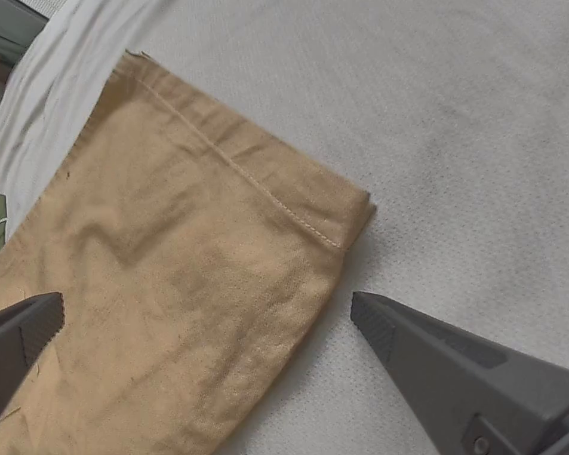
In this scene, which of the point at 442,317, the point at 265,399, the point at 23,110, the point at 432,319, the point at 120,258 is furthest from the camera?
the point at 23,110

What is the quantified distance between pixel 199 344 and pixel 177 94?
0.15 m

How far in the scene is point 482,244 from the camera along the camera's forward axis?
0.10 metres

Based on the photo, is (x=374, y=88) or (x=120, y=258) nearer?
(x=374, y=88)

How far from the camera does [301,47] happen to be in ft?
0.48

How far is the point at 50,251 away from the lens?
0.20 meters

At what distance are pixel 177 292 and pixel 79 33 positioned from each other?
57.1 cm

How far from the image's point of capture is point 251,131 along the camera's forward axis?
0.473ft

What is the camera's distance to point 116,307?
0.15m

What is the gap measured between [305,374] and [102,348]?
10.9 cm

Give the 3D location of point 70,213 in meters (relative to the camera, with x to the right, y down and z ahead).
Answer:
(-0.161, -0.003, 0.201)

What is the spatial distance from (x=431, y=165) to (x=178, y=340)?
0.12 meters

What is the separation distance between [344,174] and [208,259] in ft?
0.22

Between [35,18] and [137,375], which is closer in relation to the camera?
[137,375]

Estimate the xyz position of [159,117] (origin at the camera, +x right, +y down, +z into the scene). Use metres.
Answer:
(-0.078, -0.067, 0.174)

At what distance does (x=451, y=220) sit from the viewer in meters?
0.10

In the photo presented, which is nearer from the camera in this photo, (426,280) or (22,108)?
(426,280)

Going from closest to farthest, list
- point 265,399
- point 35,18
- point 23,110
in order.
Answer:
point 265,399 → point 23,110 → point 35,18

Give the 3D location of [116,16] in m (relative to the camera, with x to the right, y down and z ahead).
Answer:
(-0.212, -0.270, 0.297)

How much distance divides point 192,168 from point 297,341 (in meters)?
0.09

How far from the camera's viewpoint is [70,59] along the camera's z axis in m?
0.35

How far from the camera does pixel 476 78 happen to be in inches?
4.04

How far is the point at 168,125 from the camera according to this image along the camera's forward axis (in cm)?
16.6
